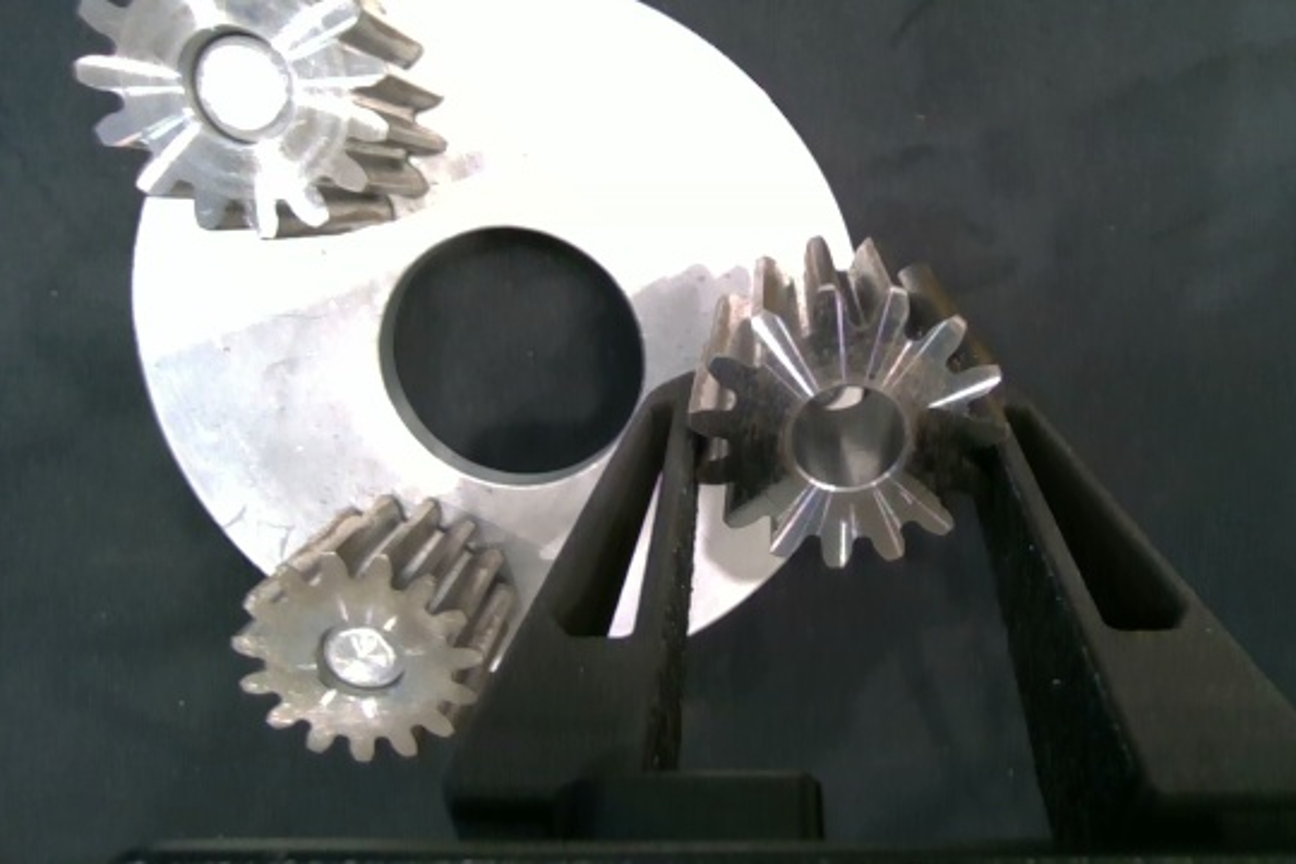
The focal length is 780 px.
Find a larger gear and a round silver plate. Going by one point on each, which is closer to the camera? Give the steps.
Larger gear: pixel (822, 385), depth ≈ 10.2 cm
Round silver plate: pixel (630, 152), depth ≈ 13.4 cm
Comparison: 10.2 < 13.4
Answer: larger gear
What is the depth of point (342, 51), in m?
0.103
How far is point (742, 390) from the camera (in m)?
0.105
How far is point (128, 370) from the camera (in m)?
0.151
